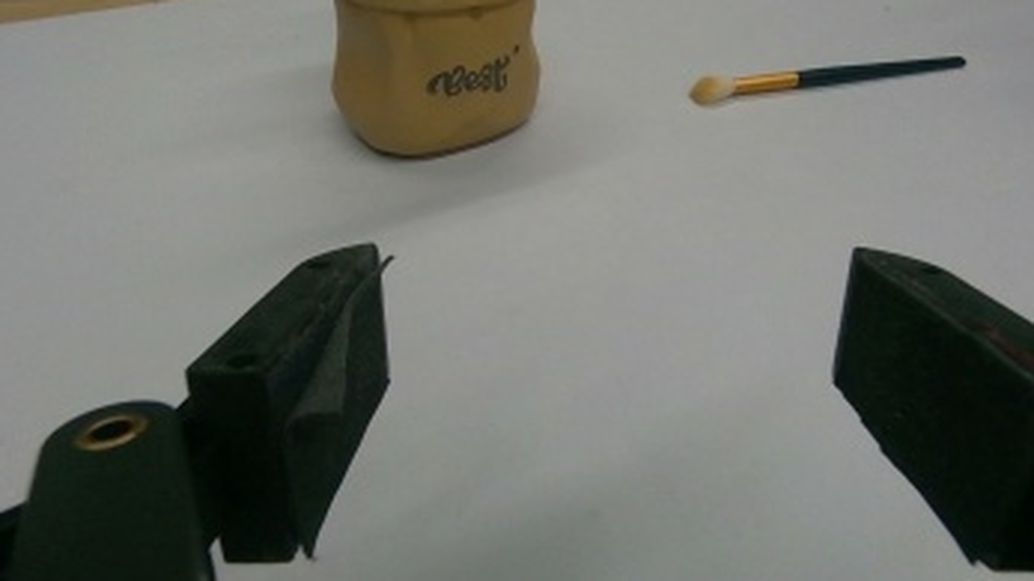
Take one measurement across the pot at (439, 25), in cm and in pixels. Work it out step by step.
Real size: about 7.2 cm
Opposite edges: (338, 28), (531, 28)
Size in the image = 531 - 338 = 193 px
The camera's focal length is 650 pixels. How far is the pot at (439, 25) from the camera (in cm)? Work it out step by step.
Depth = focal length * real size / size in the image = 650 * 7.2 / 193 = 24.2 cm
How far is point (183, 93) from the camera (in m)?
0.289
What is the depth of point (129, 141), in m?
0.260
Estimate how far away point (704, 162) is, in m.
0.271
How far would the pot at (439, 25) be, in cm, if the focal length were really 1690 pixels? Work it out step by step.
Depth = focal length * real size / size in the image = 1690 * 7.2 / 193 = 63.0 cm
